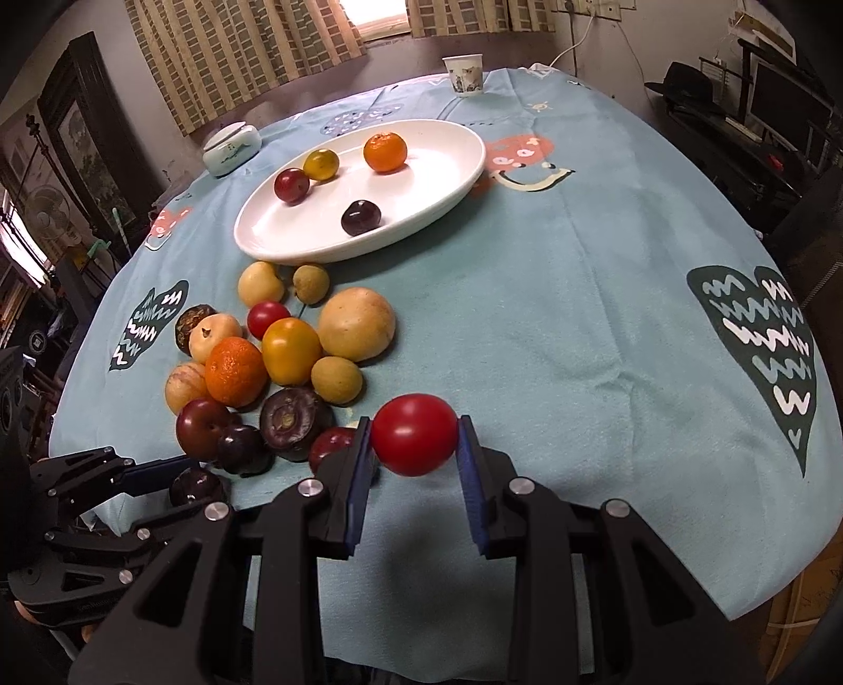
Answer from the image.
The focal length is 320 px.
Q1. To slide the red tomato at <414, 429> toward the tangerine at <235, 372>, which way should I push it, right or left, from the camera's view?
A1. left

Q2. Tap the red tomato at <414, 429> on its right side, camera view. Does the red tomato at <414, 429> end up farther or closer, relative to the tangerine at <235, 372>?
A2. closer

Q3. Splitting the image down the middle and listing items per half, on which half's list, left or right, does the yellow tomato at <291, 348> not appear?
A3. right

